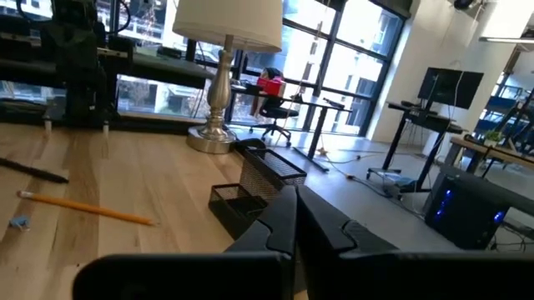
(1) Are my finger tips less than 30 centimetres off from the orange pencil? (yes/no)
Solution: no
